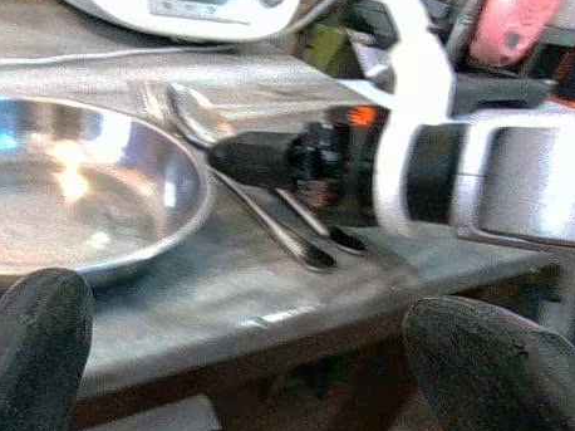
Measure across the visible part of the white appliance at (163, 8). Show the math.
True size ≈ 23.3 cm
Edge pixels: (78, 8), (296, 8)
Size in pixels = 296 - 78 = 218 px
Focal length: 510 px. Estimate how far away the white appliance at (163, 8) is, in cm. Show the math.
Depth = focal length · true size / size in pixels = 510 · 23.3 / 218 = 54.5 cm
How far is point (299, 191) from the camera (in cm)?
26.1
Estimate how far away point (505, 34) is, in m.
0.61
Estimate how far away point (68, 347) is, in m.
0.09
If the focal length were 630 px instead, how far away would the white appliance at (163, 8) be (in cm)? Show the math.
Depth = focal length · true size / size in pixels = 630 · 23.3 / 218 = 67.3 cm
